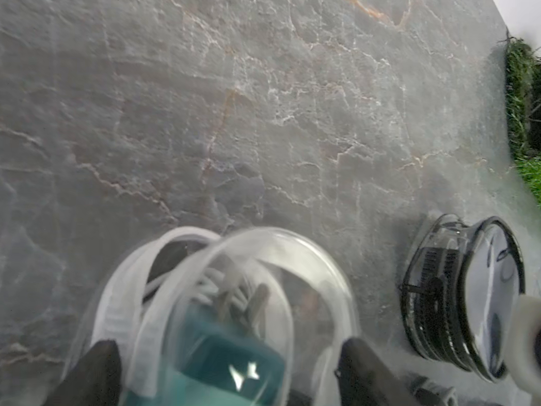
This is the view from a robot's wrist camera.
Operator: Determine whether the spot at (28, 165) is positioned at a distance of less than 50 mm from the camera.
Robot: No.
Operator: Determine whether the spot at (479, 256) is positioned at a distance of less than 100 mm from the camera.
Robot: No.
Operator: Determine whether the spot at (468, 63) is positioned at a distance of less than 200 mm from the camera.
Robot: No.
Operator: Determine whether the spot at (353, 15) is positioned at a distance of less than 110 mm from the camera.
Robot: No.
